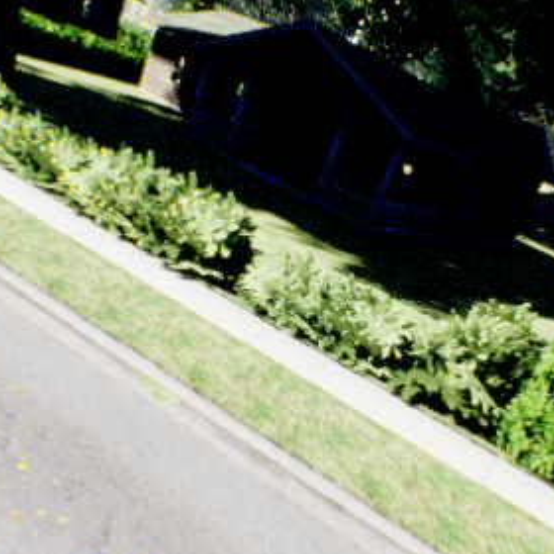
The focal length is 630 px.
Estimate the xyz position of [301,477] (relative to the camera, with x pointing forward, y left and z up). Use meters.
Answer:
(7.02, -0.30, -2.29)

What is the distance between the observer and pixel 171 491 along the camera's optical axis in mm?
6155

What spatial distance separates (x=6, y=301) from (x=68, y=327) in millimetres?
886

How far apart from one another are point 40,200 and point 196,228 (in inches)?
129

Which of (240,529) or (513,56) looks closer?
(240,529)

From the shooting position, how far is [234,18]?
38717 millimetres

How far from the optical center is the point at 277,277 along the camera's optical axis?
1123cm

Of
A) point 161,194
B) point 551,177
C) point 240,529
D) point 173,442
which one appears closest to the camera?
point 240,529

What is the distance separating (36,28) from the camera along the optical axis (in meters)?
33.7

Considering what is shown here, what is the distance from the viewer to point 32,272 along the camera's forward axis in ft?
31.3

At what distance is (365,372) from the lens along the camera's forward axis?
10.3m

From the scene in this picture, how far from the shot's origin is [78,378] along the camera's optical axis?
7505 millimetres

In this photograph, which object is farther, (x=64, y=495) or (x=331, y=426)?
(x=331, y=426)

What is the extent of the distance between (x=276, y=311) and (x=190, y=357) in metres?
2.68

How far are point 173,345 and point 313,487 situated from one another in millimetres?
2996

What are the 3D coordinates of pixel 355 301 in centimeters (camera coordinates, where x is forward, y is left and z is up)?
(1111, -141, -48)

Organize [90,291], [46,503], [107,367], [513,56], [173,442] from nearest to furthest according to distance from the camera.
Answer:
[46,503] < [173,442] < [107,367] < [90,291] < [513,56]

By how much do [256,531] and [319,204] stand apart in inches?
711

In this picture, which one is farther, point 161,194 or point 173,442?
point 161,194

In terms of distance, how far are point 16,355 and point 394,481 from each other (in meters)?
4.70

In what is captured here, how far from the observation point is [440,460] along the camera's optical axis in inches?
328

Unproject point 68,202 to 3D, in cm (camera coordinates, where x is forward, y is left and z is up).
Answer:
(1320, 414, 143)

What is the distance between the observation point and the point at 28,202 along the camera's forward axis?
12.4 meters
